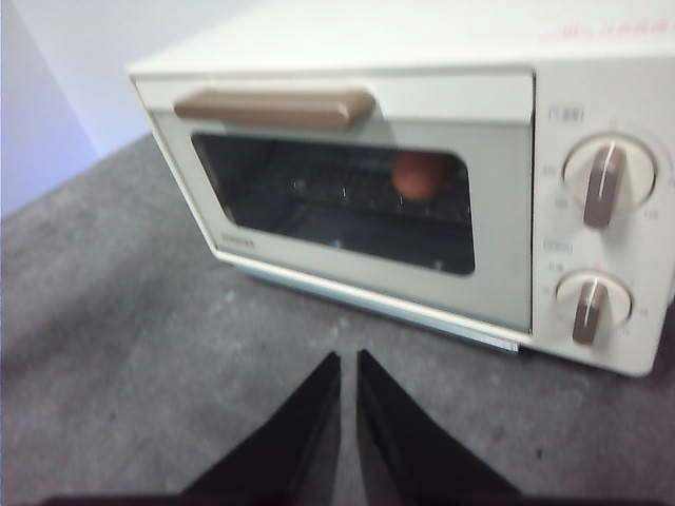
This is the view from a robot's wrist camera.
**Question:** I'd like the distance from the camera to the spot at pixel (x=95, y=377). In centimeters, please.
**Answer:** The spot at pixel (x=95, y=377) sits about 40.2 cm away.

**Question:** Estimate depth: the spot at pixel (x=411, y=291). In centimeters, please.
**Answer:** Maybe 33.6 cm.

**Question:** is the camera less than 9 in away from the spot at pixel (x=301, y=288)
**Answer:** No

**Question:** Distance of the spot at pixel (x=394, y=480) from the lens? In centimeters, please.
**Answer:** 7.2 cm.

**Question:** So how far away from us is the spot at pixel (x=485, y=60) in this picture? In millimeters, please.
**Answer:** The depth is 208 mm.

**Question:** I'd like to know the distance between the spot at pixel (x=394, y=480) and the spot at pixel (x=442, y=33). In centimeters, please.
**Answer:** They're about 23.3 cm apart.

